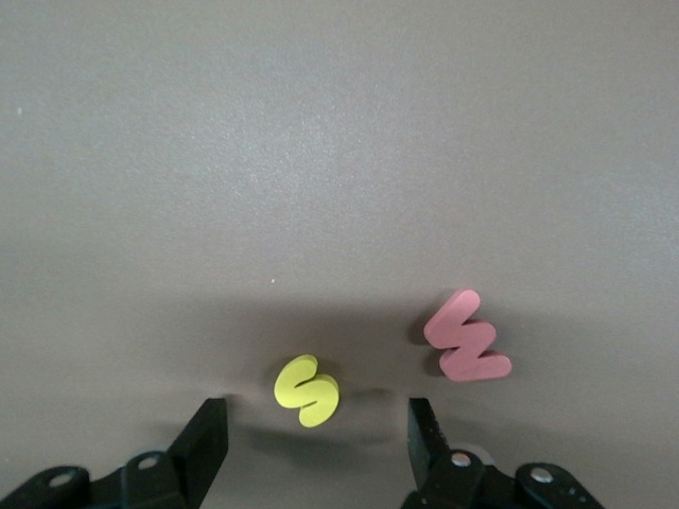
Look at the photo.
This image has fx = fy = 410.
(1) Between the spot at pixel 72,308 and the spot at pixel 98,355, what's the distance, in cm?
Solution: 2.1 cm
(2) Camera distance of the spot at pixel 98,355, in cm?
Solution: 15.9 cm
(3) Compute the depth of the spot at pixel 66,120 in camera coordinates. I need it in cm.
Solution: 15.4 cm
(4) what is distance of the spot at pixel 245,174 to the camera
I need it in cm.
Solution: 15.6 cm
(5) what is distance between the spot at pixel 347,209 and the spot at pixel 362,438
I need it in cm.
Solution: 9.0 cm
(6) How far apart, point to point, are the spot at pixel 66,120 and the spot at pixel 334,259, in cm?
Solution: 11.5 cm
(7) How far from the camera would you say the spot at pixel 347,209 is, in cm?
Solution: 15.7 cm
